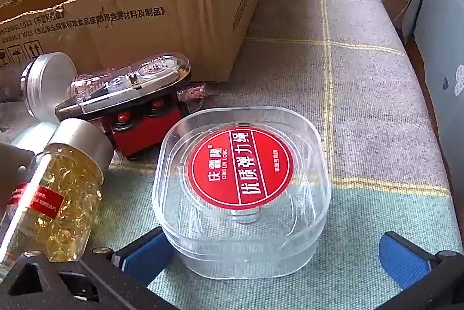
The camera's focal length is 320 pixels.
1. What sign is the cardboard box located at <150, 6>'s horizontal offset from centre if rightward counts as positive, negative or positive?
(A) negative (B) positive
A
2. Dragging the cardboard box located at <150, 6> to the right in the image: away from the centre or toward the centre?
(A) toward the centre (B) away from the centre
A
